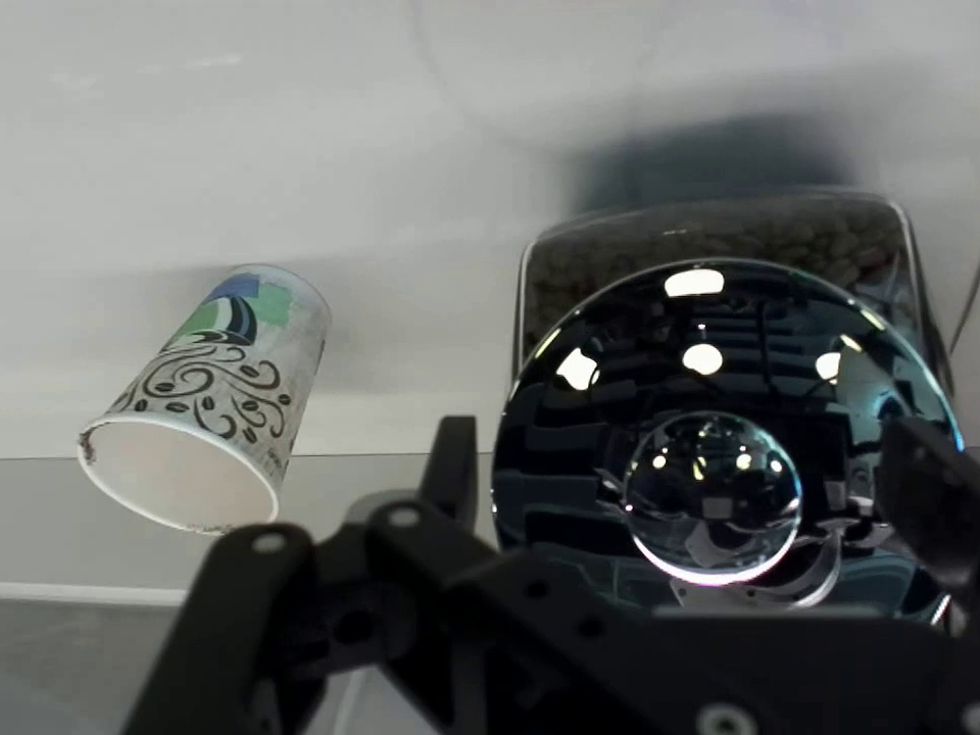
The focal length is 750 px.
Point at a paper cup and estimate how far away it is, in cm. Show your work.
Position in the image: (186, 460)
Endpoints: (140, 514), (329, 313)
Apparent size = sqrt((329 - 140)**2 + (514 - 313)**2) = 276 px
Physical size ~ 13.0 cm
Distance from the camera = focal length * physical size / apparent size = 750 * 13.0 / 276 = 35.3 cm
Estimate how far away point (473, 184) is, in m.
0.326
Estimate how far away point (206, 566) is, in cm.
10.3
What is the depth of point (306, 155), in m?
0.328
